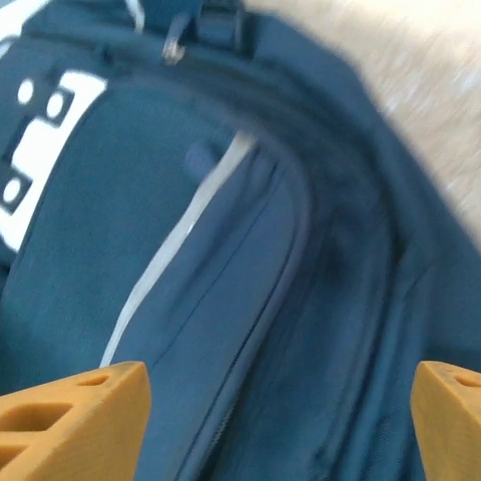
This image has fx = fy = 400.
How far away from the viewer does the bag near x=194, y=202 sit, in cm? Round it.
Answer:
about 16 cm
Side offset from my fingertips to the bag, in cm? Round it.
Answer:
left by 4 cm
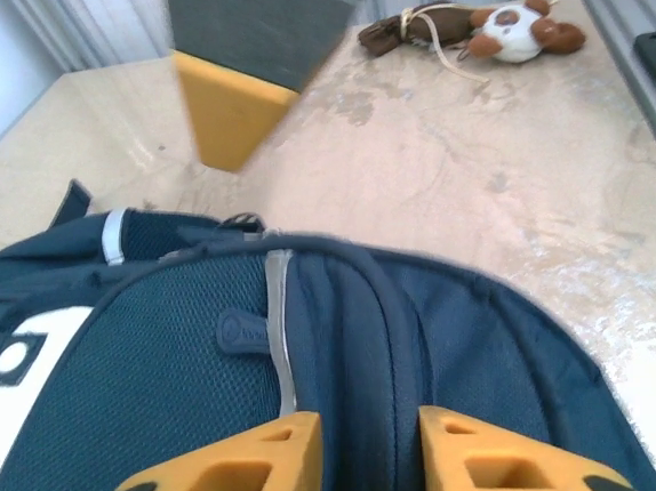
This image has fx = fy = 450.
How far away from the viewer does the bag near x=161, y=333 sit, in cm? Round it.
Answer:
about 15 cm
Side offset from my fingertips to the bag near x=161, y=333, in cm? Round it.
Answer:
left by 7 cm
